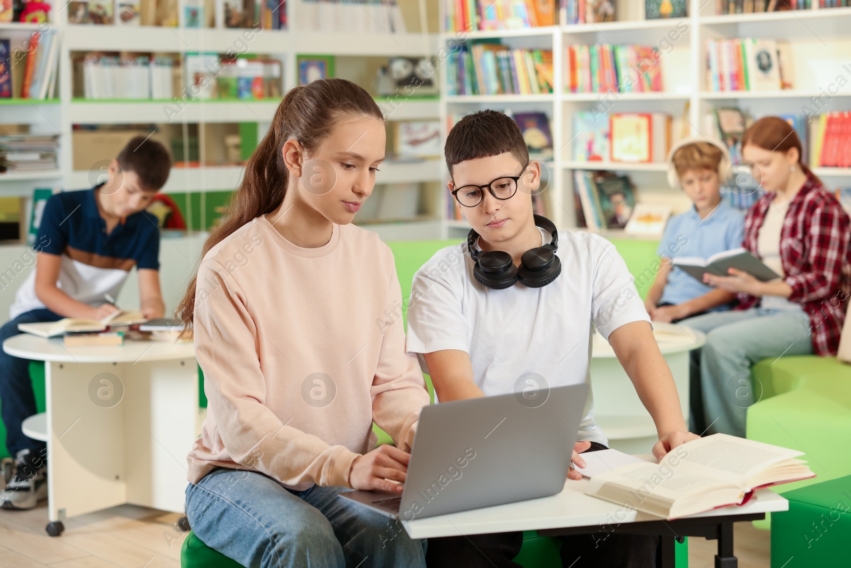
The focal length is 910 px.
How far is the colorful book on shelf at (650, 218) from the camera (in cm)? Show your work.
Edges: (624, 231), (670, 207)
Actual size: about 28.3 cm
Size in pixels = sqrt((670 - 624)^2 + (231 - 207)^2) = 52 px
Depth = focal length * actual size / size in pixels = 910 * 28.3 / 52 = 495.2 cm
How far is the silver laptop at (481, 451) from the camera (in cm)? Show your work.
Edges: (342, 493), (569, 455)
Actual size: about 32.7 cm
Size in pixels = sqrt((569 - 342)^2 + (493 - 455)^2) = 230 px
Depth = focal length * actual size / size in pixels = 910 * 32.7 / 230 = 129.4 cm
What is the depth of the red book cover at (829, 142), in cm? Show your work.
Edges: (832, 112), (828, 166)
Actual size: about 25.0 cm
Size in pixels = sqrt((832 - 828)^2 + (166 - 112)^2) = 54 px
Depth = focal length * actual size / size in pixels = 910 * 25.0 / 54 = 421.3 cm
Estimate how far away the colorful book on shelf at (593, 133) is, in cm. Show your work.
Edges: (590, 111), (590, 161)
Actual size: about 27.7 cm
Size in pixels = 161 - 111 = 50 px
Depth = focal length * actual size / size in pixels = 910 * 27.7 / 50 = 504.1 cm
